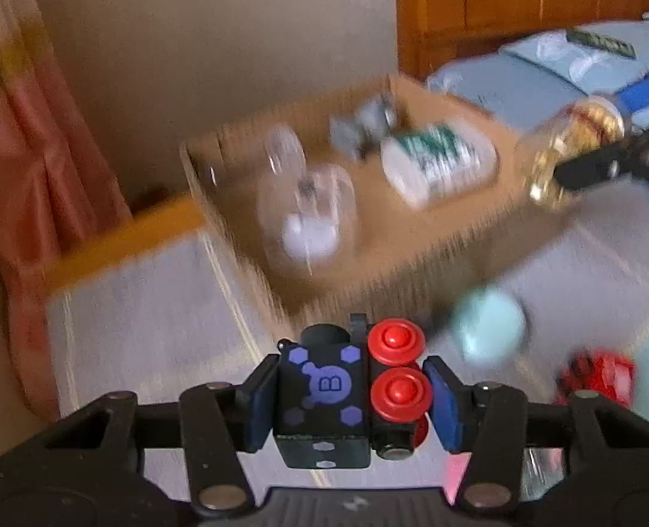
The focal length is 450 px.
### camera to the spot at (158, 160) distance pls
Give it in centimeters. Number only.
95.4

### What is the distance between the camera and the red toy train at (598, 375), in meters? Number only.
0.237

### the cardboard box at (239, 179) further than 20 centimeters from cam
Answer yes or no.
yes

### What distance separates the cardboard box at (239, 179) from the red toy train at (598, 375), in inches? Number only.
14.2

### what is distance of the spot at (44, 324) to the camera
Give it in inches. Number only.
23.4

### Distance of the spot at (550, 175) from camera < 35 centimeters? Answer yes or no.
yes

